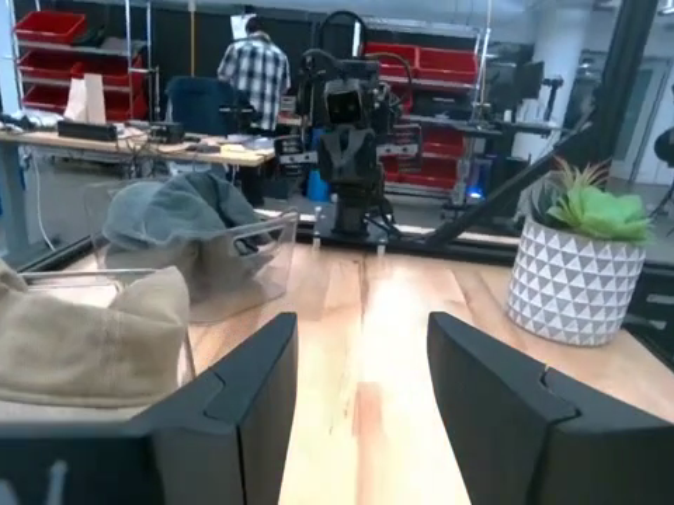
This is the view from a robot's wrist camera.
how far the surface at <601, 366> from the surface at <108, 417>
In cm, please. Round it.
49 cm
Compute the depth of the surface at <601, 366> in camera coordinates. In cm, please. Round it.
49 cm
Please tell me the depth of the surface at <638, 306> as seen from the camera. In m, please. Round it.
0.74 m
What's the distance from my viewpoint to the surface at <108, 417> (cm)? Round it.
21 cm
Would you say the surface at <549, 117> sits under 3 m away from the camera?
nope
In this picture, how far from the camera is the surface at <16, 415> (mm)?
188 mm
